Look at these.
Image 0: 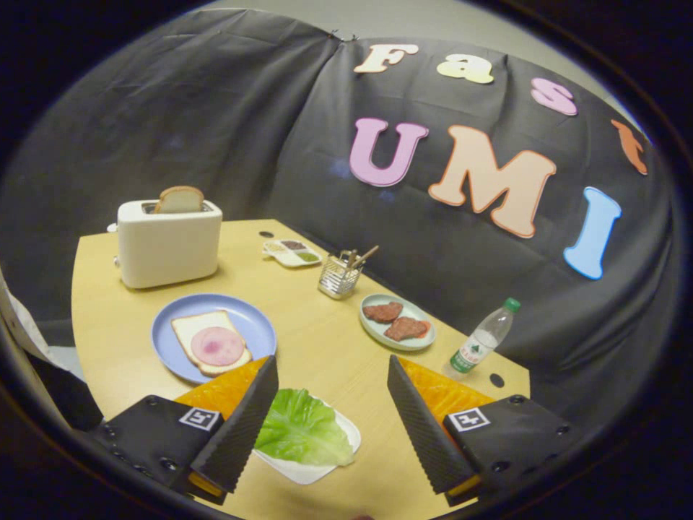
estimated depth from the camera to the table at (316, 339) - 18 in
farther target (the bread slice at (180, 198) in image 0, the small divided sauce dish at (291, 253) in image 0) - the small divided sauce dish
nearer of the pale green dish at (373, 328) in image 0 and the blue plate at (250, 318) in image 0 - the blue plate
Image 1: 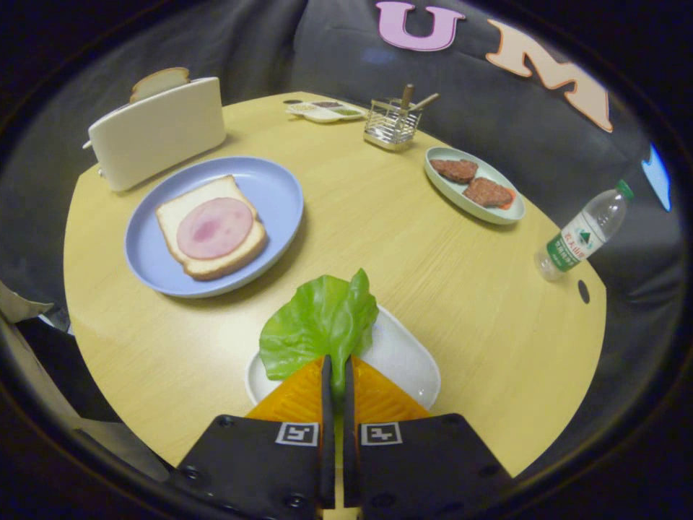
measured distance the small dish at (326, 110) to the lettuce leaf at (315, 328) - 23 in
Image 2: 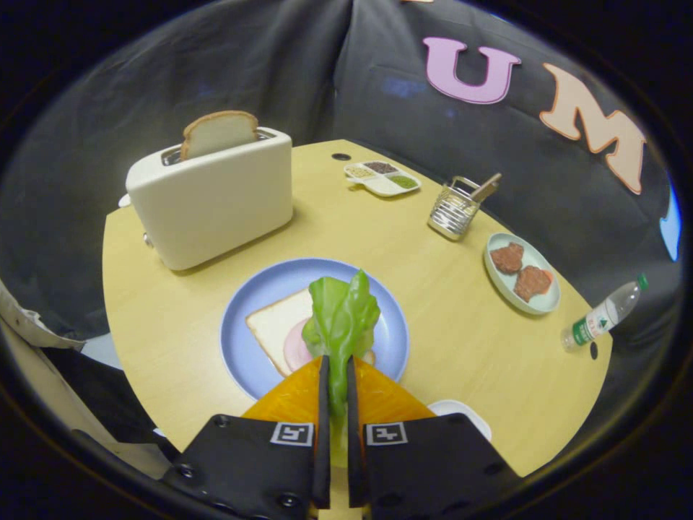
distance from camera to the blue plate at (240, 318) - 10 in
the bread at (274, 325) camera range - 9 in
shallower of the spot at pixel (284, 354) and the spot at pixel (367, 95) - the spot at pixel (284, 354)
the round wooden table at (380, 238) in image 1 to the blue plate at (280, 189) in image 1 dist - 6 in
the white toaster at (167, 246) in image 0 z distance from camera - 14 in
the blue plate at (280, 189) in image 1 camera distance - 11 in
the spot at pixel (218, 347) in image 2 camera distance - 9 in
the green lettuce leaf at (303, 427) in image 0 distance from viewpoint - 9 in
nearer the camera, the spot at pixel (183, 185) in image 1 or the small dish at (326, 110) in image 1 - the spot at pixel (183, 185) in image 1
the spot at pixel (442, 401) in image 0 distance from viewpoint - 3 in
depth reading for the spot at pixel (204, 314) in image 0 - 14 in
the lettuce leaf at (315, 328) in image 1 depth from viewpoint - 6 in
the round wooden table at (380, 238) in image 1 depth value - 11 in
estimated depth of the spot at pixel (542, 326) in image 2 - 12 in
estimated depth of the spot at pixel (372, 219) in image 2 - 17 in
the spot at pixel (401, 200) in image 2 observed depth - 20 in
